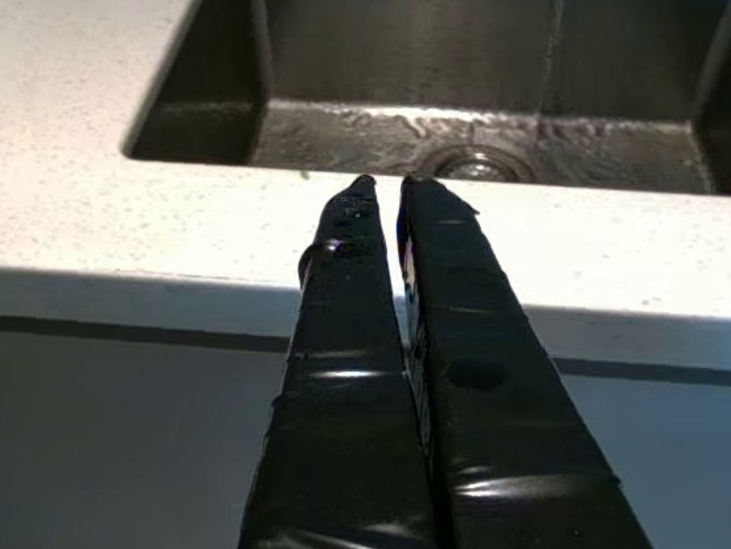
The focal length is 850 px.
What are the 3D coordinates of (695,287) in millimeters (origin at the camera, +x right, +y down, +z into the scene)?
(171, 7, 452)

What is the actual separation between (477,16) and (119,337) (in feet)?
1.726

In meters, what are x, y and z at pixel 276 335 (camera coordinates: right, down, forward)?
(-0.049, 0.034, 0.471)

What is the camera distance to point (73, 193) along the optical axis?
494 millimetres

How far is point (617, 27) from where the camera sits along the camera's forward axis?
85.1cm

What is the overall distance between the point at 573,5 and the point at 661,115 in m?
0.162

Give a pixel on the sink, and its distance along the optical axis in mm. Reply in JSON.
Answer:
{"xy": [411, 13], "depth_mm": 855}

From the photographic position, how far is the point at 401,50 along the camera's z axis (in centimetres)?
88.3

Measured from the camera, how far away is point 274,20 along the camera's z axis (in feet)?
2.851

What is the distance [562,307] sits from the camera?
440 millimetres

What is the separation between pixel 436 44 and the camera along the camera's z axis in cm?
87.6

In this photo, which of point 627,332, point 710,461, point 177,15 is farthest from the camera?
point 177,15

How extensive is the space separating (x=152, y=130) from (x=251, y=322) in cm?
18.4

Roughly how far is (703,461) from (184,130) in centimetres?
42.8

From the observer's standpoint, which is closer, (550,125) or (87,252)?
(87,252)

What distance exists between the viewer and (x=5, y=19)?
25.10 inches

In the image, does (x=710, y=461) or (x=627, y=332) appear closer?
(x=627, y=332)

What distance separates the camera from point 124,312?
466 millimetres
